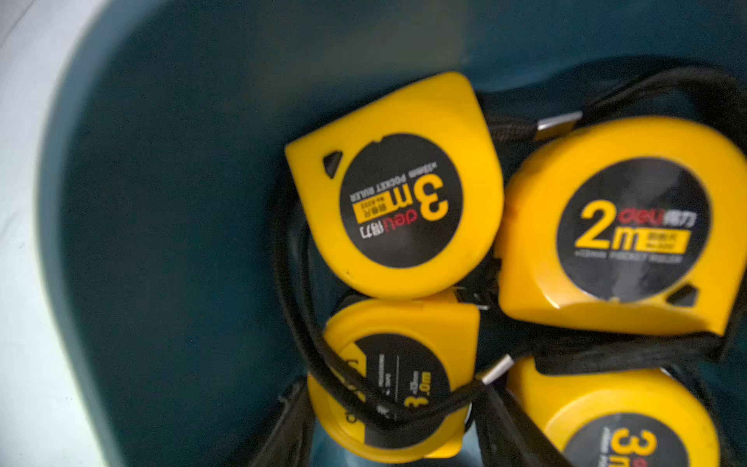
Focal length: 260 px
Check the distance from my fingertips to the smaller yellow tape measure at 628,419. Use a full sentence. The smaller yellow tape measure at 628,419 lies roughly 7 cm from the fingertips.
